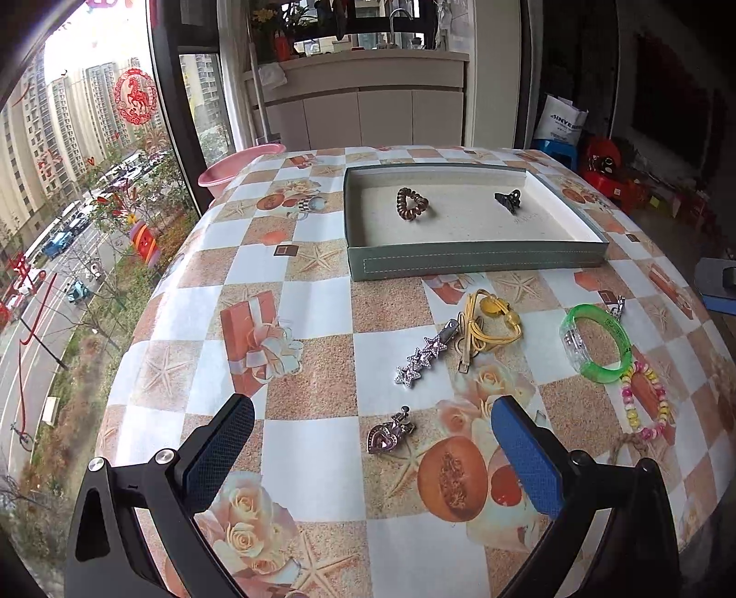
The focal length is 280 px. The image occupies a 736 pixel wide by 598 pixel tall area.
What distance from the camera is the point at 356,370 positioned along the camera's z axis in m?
0.193

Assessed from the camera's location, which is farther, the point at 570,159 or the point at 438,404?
the point at 570,159

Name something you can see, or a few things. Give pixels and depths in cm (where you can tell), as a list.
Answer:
- tabletop [318,322]: 22.4 cm
- purple heart-shaped clip [390,434]: 15.8 cm
- brown spiral hair tie [411,202]
- shallow grey-green cardboard tray [479,262]: 24.2 cm

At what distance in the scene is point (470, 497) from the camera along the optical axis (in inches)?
5.14

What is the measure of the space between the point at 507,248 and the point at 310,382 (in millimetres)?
201

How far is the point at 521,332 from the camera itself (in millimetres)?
205

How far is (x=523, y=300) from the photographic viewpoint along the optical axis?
0.746 feet

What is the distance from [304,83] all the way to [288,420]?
5.157 ft

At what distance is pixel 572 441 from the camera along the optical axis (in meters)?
0.141

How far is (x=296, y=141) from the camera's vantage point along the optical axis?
4.364 ft

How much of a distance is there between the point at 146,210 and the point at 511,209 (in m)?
1.082

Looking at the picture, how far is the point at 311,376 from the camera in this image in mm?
193

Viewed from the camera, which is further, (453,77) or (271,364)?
(453,77)

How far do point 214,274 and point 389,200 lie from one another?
23.6 cm

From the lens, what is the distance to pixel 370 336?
21.3cm

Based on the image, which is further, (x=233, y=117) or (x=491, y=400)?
(x=233, y=117)

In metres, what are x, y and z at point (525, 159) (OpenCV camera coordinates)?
(0.336, -0.338, 0.486)

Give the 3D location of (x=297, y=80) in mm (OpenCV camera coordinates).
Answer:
(-377, -1198, 1046)
